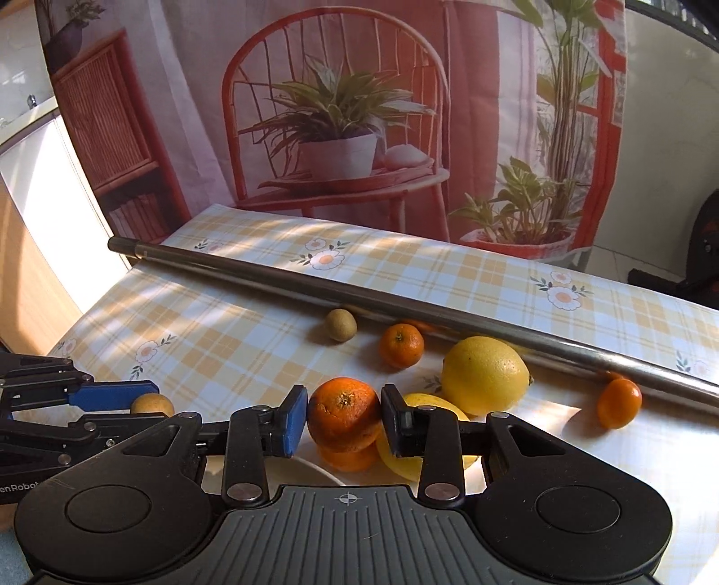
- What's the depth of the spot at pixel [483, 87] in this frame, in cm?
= 48.1
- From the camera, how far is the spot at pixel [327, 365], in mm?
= 277
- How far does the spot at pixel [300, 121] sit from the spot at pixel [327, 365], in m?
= 0.447
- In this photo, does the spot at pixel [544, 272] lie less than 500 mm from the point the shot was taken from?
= yep
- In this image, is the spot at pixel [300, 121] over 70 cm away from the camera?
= nope
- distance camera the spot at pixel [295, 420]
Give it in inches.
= 4.3
